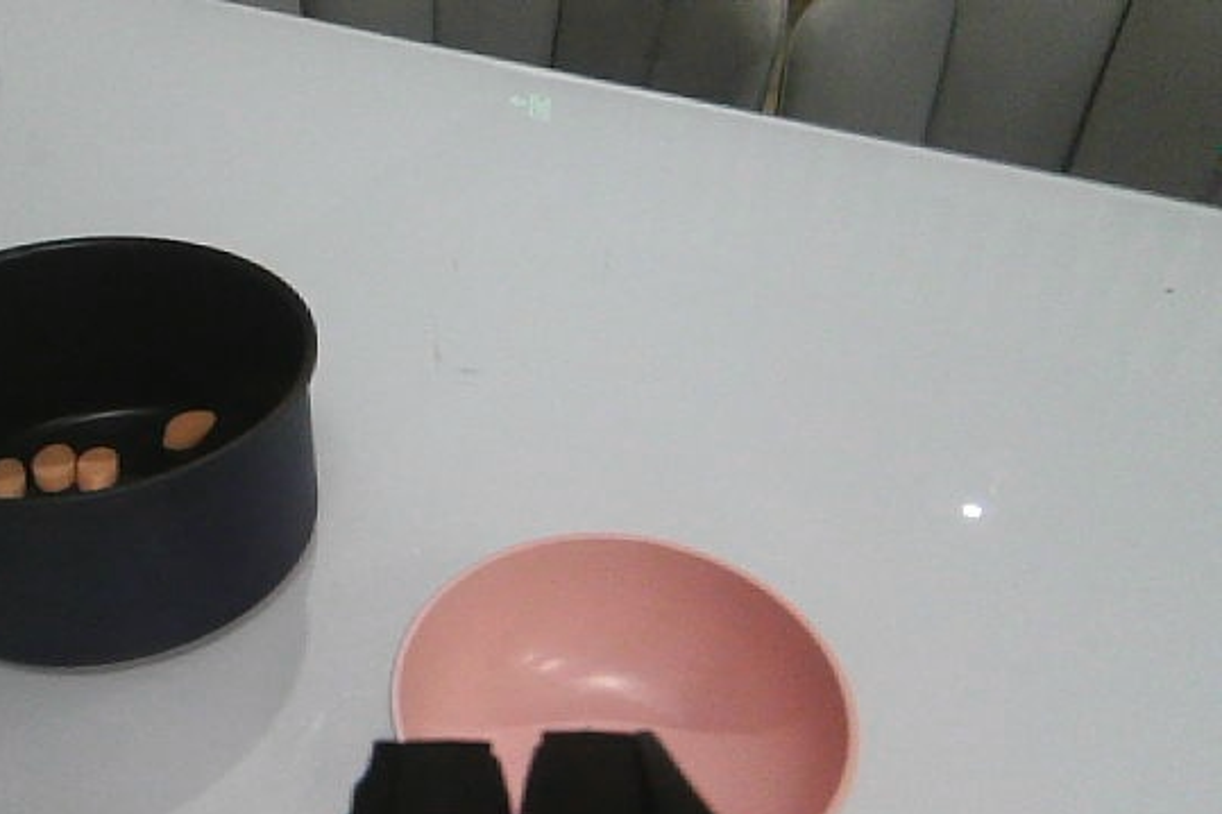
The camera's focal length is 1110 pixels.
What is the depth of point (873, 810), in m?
0.367
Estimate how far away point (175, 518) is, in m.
0.361
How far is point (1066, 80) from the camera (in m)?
0.977
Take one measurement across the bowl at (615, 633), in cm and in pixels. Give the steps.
Physical size ≈ 13.4 cm
Edges: (407, 632), (855, 738)
Size in pixels = √((855 - 407)² + (738 - 632)²) = 460 px
